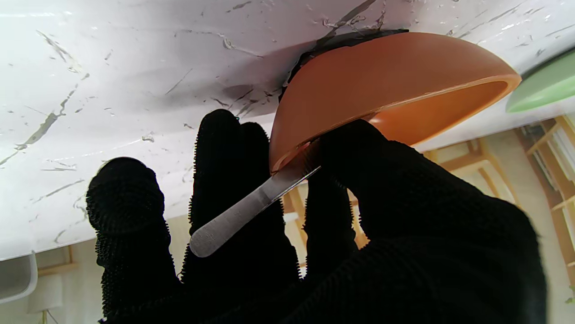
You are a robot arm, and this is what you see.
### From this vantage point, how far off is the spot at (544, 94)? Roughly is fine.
About 20cm

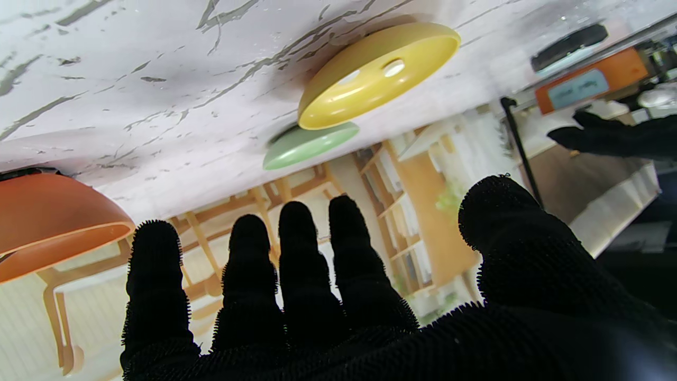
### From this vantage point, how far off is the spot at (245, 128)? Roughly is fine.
About 20cm

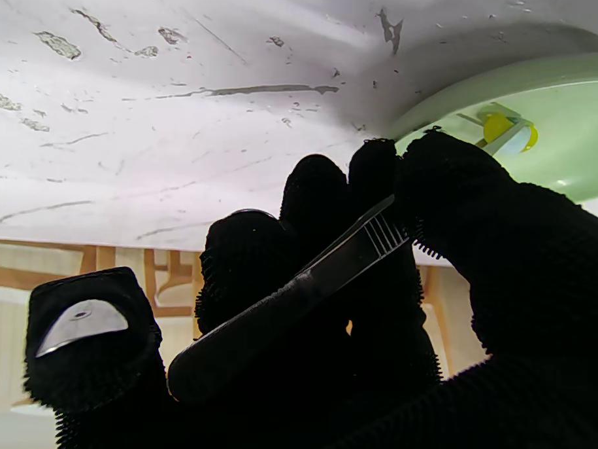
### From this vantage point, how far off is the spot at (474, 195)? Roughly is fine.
About 7cm

